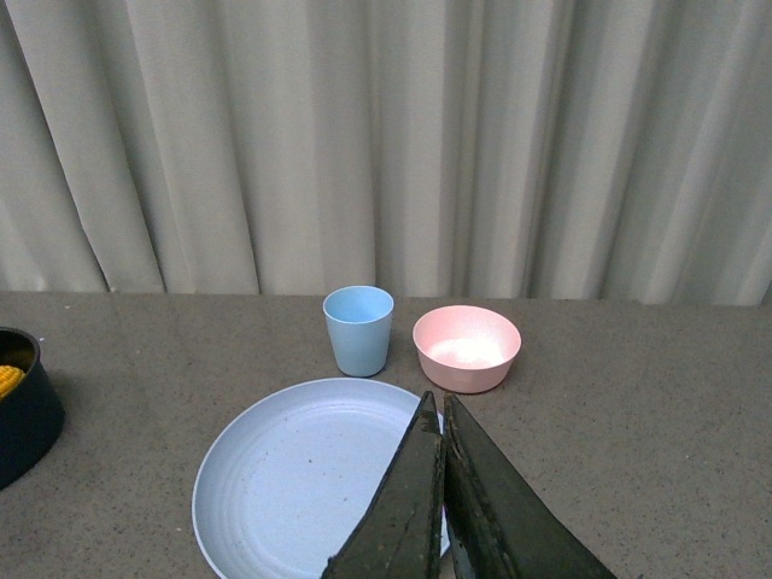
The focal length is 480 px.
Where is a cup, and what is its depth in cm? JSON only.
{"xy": [360, 329], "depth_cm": 49.5}
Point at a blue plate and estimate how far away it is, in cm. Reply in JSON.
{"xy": [278, 484], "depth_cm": 40.9}
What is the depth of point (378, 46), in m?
0.56
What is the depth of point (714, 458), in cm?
43.8
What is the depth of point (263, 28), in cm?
53.2
